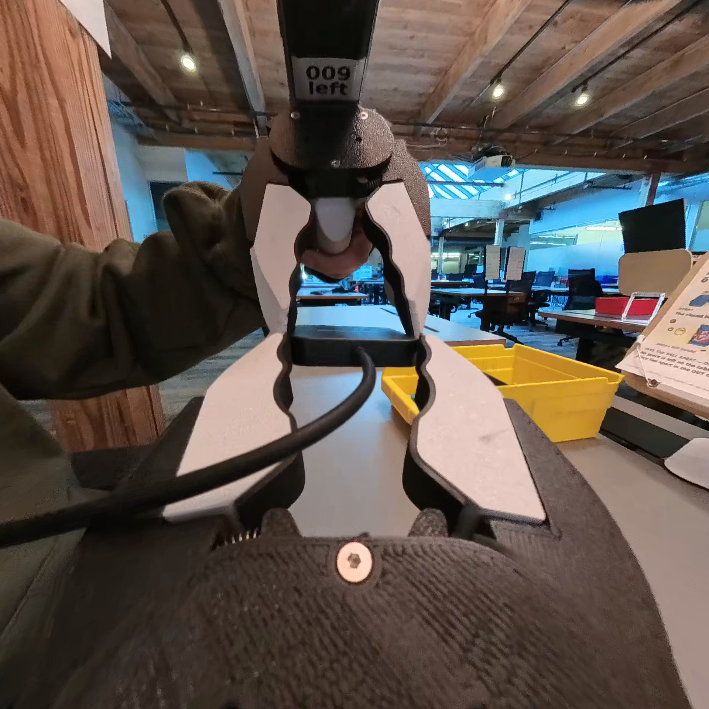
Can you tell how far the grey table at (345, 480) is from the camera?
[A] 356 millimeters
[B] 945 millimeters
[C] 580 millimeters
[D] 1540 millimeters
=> A
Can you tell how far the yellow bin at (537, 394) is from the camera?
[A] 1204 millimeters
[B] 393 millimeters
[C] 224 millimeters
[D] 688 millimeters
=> B
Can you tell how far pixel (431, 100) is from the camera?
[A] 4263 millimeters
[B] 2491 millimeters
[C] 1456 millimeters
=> A
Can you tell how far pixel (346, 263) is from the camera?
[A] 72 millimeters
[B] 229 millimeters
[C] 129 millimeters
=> B
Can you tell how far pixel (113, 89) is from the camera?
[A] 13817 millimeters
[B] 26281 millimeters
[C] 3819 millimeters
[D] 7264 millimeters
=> C
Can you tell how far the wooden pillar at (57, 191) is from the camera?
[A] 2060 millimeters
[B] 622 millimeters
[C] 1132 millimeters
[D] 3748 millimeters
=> B
